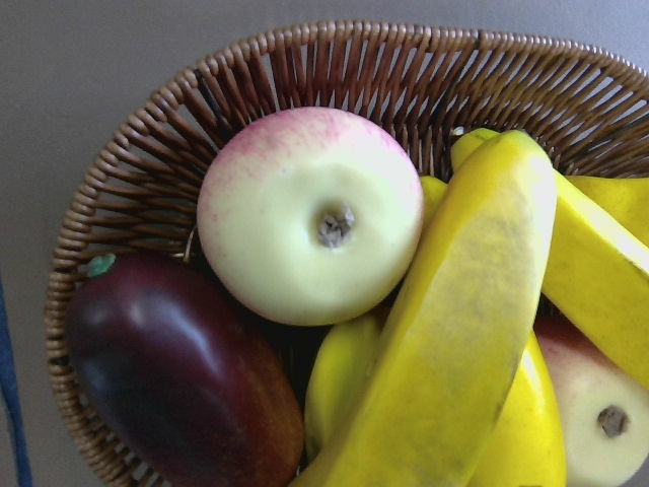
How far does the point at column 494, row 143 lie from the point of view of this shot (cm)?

Around 16.0 centimetres.

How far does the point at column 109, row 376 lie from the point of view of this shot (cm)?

Around 14.4 centimetres.

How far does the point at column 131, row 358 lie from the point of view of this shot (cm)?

Around 14.4 centimetres.

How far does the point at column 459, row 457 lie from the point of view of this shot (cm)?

Around 13.7 centimetres.

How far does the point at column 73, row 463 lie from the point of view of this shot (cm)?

Around 21.4 centimetres.

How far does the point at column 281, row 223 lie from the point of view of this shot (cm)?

Around 14.2 centimetres.

